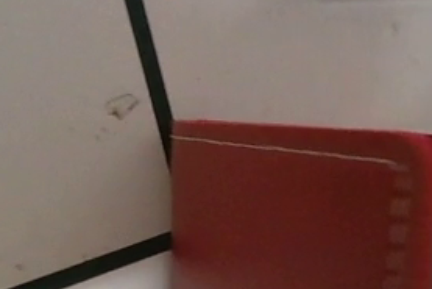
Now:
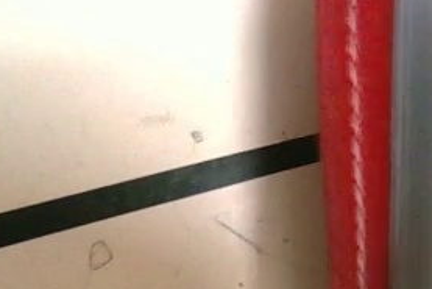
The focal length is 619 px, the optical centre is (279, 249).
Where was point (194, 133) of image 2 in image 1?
[17, 265]
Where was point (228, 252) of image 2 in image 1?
out of view
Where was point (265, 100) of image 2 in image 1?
[67, 237]
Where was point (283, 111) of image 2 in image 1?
[81, 242]
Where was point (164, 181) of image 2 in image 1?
out of view
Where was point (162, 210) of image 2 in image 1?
out of view
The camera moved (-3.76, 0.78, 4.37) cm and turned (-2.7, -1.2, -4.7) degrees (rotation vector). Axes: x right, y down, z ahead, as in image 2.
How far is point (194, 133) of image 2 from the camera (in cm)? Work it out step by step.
Match in image 1: (17, 265)
Lens distortion: small
Without the rotation = (17, 265) rotated by (2.7, 1.2, 4.7) degrees = (33, 215)
Parallax in x = 33 - 194 = -161 px
Pixels from centre = 33 - 279 = -246 px
Depth = (focal length * move right - pixels from centre * move ahead) / parallax = (619 * (-3.76) - (-246) * 4.37) / (-161) = (-2327.44 - (-1075.02)) / (-161) = -1252.42 / (-161) = 7.8 cm
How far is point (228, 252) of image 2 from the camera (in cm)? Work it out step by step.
Match in image 1: out of view, so can't triangulate
Estimated depth ~ 8.4 cm
